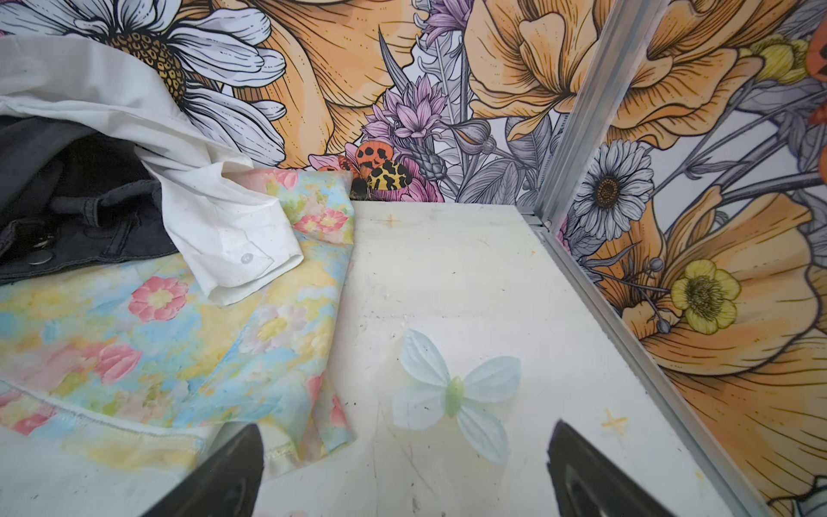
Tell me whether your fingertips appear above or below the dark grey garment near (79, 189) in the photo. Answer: Below.
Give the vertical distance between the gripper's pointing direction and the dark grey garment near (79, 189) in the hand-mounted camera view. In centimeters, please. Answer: up: 2.7
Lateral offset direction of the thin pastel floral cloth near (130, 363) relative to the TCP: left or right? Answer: left
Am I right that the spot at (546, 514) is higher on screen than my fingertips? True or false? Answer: False.
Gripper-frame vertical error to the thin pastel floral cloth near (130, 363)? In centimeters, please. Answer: down: 6.8
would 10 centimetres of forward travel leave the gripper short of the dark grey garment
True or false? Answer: True.
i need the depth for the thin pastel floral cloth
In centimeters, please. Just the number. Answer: 22.0
